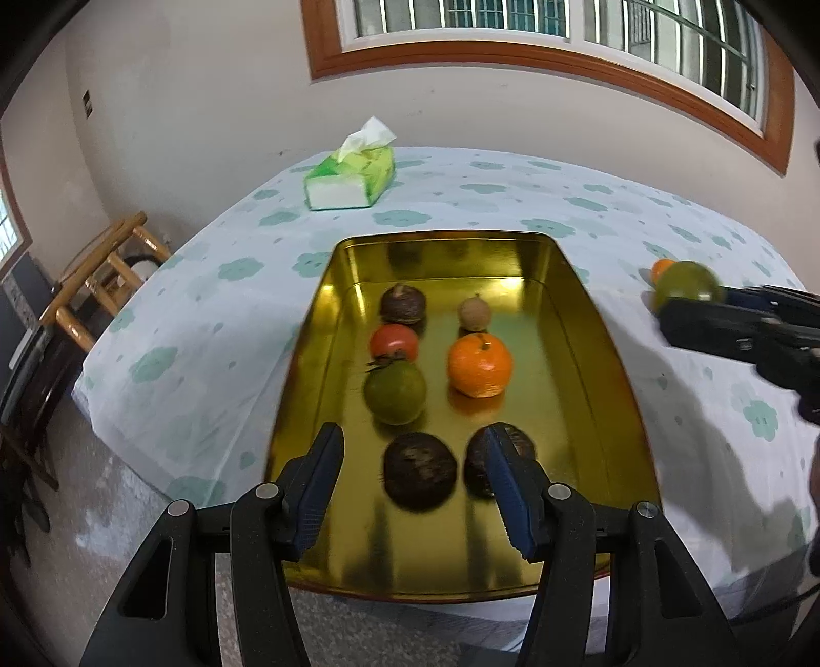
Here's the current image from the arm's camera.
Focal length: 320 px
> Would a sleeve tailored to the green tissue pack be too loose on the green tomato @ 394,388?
Yes.
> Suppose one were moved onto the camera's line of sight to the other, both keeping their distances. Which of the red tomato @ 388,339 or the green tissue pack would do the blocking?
The red tomato.
